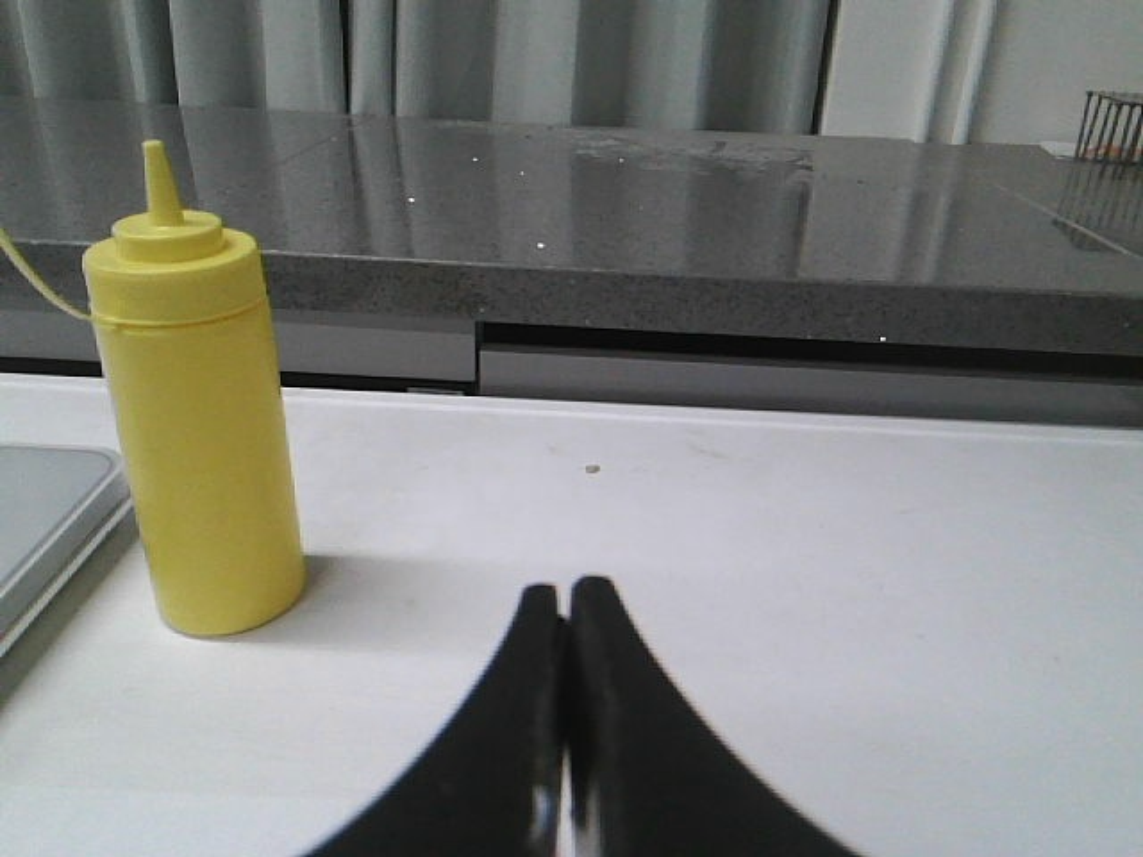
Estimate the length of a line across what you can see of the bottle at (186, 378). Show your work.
Real span: about 17.6 cm
Opposite edges: (118, 221), (287, 609)
Span in the image = sqrt((287 - 118)^2 + (609 - 221)^2) = 423 px
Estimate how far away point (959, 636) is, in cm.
39.3
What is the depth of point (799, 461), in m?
0.535
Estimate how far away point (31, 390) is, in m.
0.598
